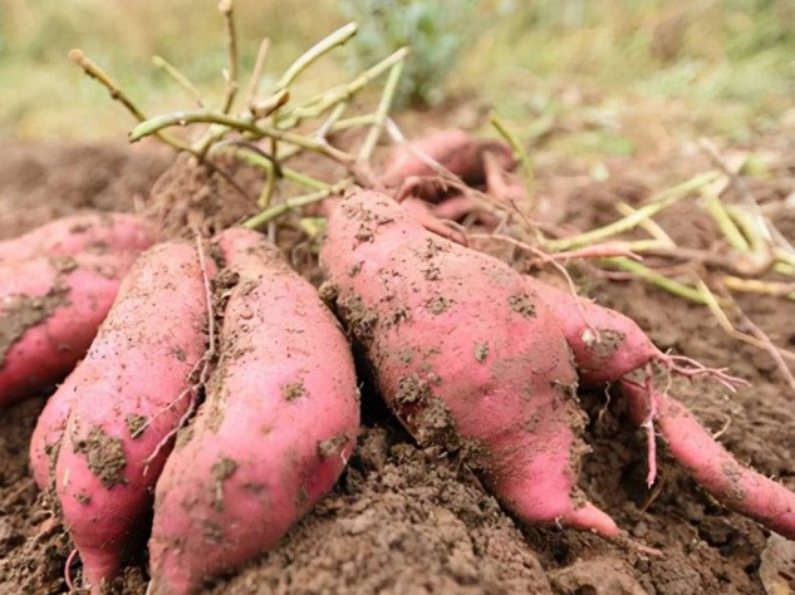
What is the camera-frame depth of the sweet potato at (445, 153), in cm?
60.0
